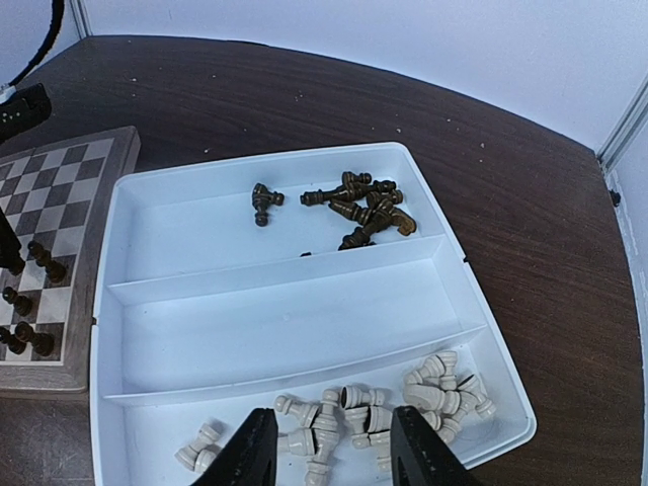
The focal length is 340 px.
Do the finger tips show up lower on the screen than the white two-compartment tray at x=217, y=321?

Yes.

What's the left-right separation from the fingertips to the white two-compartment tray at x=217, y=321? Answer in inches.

From here, 3.3 in to the left.

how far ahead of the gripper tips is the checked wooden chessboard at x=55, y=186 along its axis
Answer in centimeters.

20.6 cm ahead.

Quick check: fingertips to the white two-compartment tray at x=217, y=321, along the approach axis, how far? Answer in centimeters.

Around 13.0 cm to go.

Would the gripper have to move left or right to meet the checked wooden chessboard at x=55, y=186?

Left, judging by the image.

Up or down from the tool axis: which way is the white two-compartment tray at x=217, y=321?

It's down.

